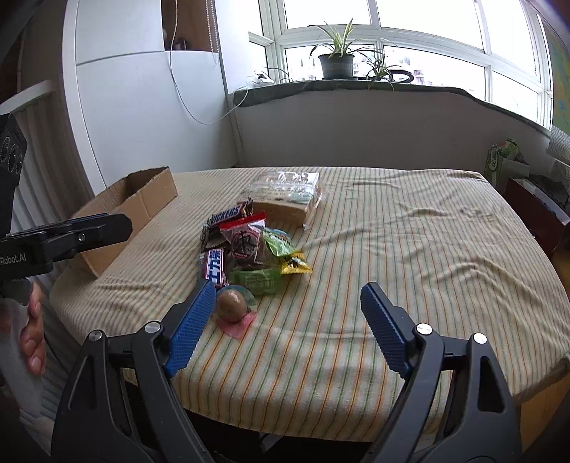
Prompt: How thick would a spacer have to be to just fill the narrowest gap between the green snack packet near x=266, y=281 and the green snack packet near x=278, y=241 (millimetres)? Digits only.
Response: 14

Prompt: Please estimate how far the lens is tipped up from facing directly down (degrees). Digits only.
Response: 53

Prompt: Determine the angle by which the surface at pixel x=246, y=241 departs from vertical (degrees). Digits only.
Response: 73

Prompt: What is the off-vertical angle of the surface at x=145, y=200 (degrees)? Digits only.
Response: 5

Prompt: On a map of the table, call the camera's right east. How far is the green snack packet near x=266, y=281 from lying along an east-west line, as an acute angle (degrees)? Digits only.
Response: 3

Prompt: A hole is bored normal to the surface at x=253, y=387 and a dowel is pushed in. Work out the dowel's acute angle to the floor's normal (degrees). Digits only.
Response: 0

